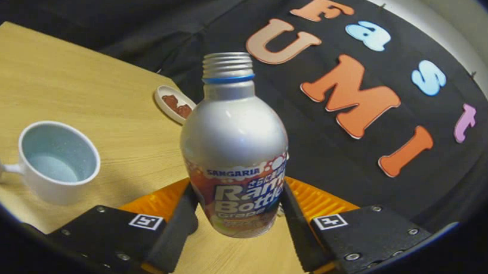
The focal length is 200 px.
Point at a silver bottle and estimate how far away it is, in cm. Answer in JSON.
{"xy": [234, 140], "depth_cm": 9.2}
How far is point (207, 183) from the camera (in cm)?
10.1
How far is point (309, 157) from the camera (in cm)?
72.1
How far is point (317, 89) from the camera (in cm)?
73.7
